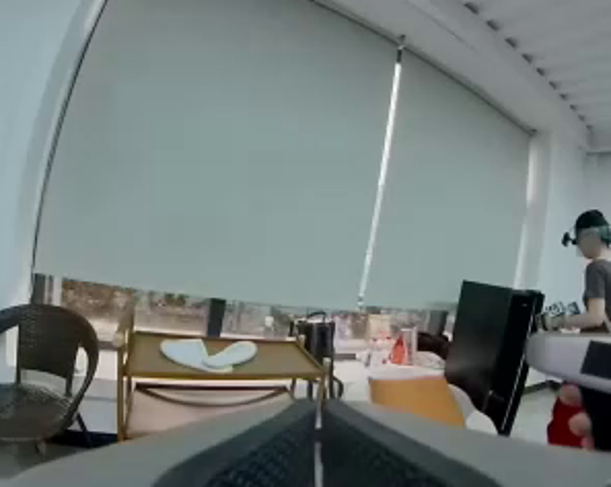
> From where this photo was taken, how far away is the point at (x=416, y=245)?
209 cm, roughly.
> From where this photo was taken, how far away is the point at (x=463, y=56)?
203 cm, roughly.
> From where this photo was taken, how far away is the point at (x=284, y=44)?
161 cm, roughly.
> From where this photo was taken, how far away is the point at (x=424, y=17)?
177 cm, roughly.
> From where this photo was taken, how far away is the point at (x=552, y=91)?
238 cm, roughly.
